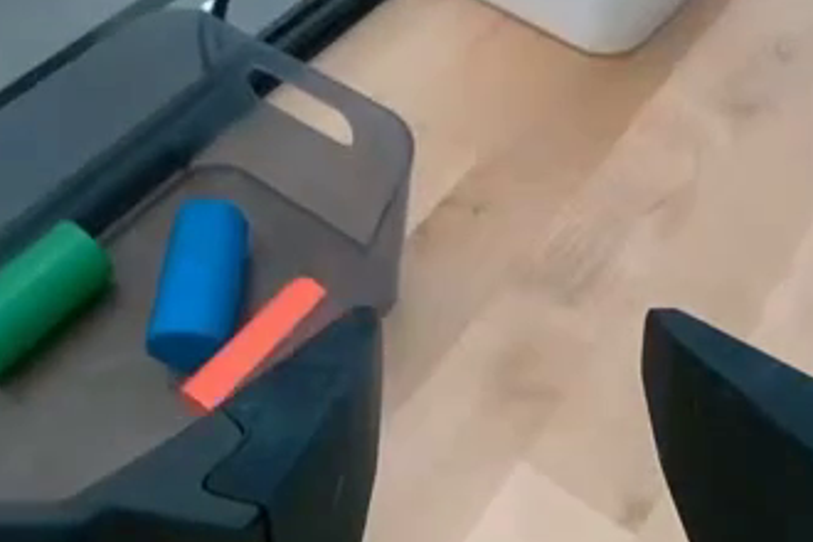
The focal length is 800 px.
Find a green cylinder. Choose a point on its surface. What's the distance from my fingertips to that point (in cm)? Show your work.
Where the fingertips would meet: pixel (511, 357), depth ≈ 11.0 cm
Green cylinder: pixel (23, 304), depth ≈ 29.8 cm
Forward = object depth − fingertip depth = 29.8 − 11.0 = 18.8 cm
Right of the fingertips ≈ -16.6 cm
Down from the fingertips ≈ 1.3 cm
Total distance = √(forward² + right² + down²) = √(18.8² + (-16.6)² + 1.3²) = 25.1 cm
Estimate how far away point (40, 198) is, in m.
0.34
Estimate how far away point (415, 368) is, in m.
0.31
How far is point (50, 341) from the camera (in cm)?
32.0
